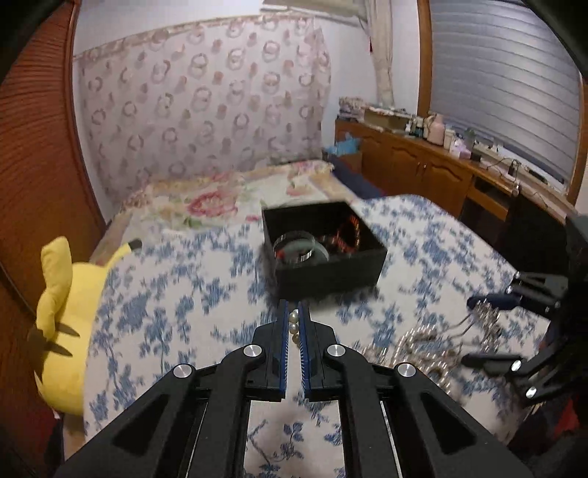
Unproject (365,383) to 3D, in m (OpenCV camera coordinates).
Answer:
(0.023, 0.043, 0.061)

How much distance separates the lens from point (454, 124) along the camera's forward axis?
128.2 cm

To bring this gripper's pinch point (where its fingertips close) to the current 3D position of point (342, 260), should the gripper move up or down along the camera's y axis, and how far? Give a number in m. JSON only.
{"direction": "up", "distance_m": 0.024}

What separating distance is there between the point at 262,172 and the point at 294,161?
3.043ft

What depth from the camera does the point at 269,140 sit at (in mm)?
1938

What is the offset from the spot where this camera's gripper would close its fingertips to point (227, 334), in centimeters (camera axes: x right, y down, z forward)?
(-7.0, 5.4, 9.1)

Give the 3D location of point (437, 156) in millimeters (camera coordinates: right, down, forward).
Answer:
(940, -611, 1163)

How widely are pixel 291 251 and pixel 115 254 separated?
1.739 feet

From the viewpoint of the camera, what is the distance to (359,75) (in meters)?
1.764

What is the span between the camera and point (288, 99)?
1.739m

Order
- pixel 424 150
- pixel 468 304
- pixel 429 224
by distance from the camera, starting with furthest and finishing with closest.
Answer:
1. pixel 424 150
2. pixel 429 224
3. pixel 468 304

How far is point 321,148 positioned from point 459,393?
7.546 feet

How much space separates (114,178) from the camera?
150.5 centimetres

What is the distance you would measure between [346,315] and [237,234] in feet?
0.719

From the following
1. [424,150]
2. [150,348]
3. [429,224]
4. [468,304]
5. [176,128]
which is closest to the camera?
[468,304]

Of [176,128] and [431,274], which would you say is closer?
[431,274]

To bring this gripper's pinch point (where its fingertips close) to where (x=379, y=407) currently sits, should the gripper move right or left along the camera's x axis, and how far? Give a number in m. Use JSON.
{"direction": "right", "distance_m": 0.026}

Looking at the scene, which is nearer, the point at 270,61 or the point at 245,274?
the point at 245,274

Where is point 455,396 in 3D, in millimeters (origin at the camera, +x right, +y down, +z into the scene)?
(163, 147, 146)

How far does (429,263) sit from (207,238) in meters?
0.359

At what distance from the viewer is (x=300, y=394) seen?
0.564ft

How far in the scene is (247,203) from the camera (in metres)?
1.044

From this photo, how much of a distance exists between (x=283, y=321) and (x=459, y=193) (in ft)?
4.844

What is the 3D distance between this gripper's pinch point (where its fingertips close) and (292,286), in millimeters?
108

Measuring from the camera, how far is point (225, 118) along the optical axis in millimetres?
1668

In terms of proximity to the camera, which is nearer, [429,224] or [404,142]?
[429,224]

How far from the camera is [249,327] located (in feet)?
0.750
